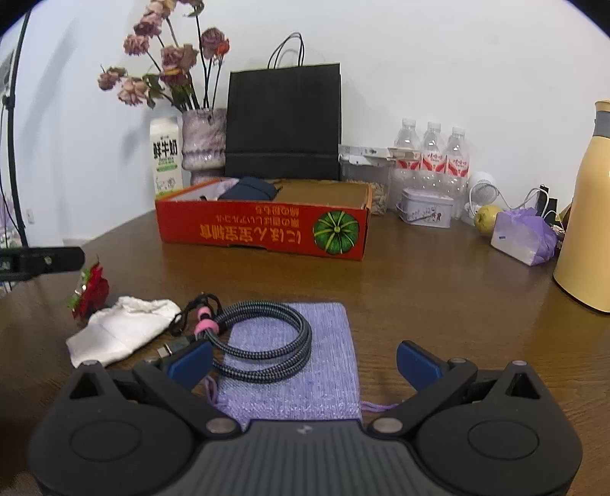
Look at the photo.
In camera coordinates, the surface at (485, 130) has a depth of 53.4cm.
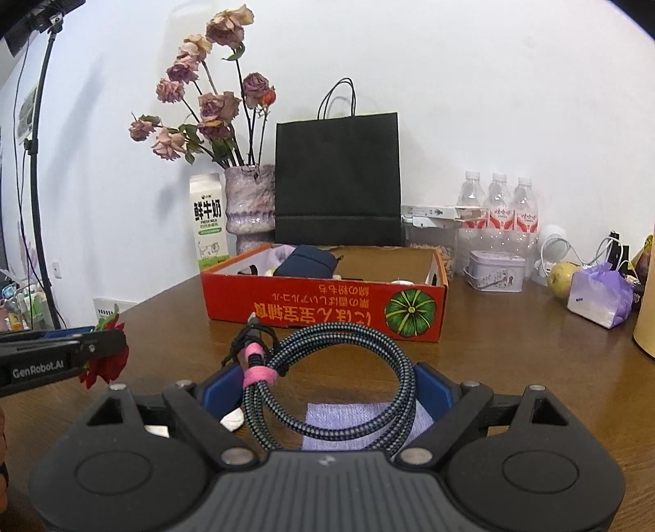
In camera coordinates, the surface at (270, 50) has a depth of 58.1cm.
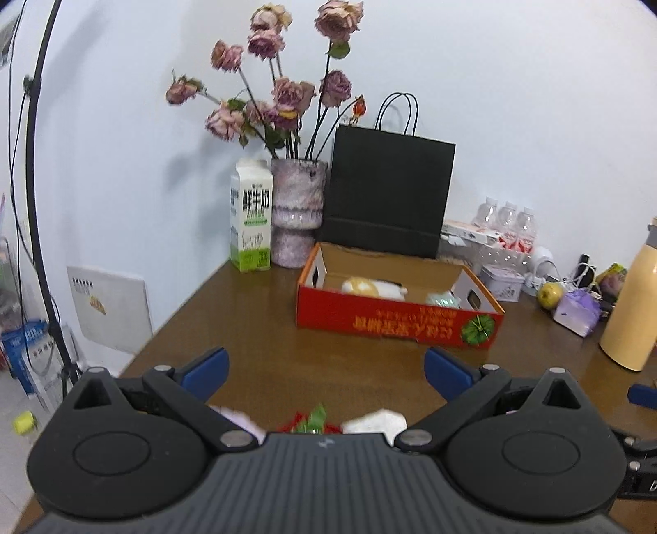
In camera coordinates, the surface at (278, 486) has a depth of 4.5cm.
